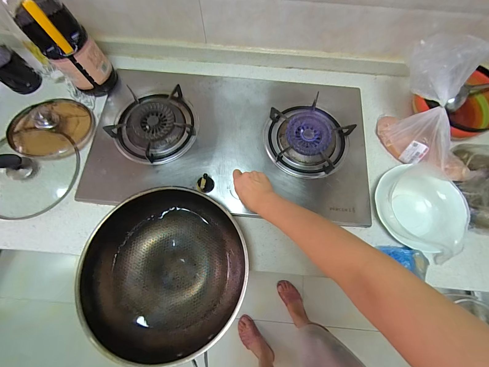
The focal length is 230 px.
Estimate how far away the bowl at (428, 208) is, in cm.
53.3
